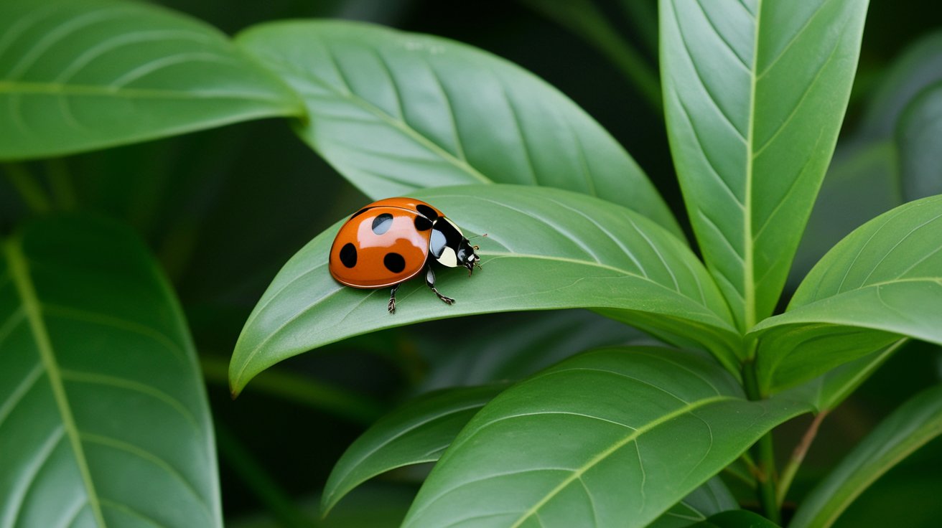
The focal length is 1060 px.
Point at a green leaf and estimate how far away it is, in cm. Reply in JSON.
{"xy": [512, 278], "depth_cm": 4.8}
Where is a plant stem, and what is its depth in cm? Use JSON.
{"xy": [763, 453], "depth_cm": 5.7}
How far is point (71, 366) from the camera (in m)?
0.063
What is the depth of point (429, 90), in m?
0.068
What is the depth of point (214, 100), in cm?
6.3
